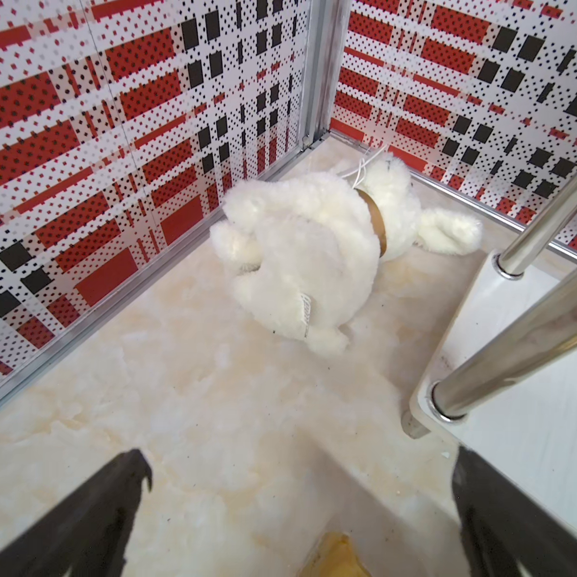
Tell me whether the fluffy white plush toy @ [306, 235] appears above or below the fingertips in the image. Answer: The fluffy white plush toy @ [306, 235] appears above the fingertips in the image.
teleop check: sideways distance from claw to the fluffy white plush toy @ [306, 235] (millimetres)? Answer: 11 mm right, more or less.
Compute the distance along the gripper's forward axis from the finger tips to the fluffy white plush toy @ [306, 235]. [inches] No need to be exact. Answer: About 7 in along the axis.
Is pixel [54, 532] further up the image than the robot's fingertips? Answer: No.
